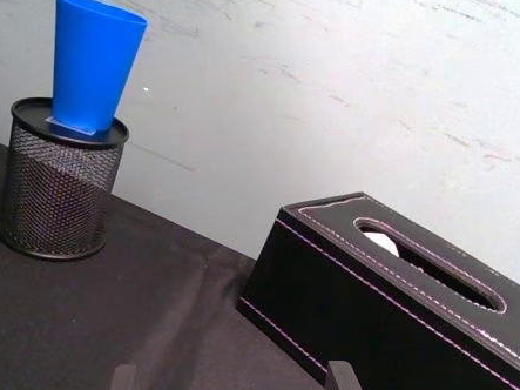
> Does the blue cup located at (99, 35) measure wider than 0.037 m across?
yes
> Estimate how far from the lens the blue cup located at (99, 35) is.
0.296 m
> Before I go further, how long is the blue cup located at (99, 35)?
0.095 m
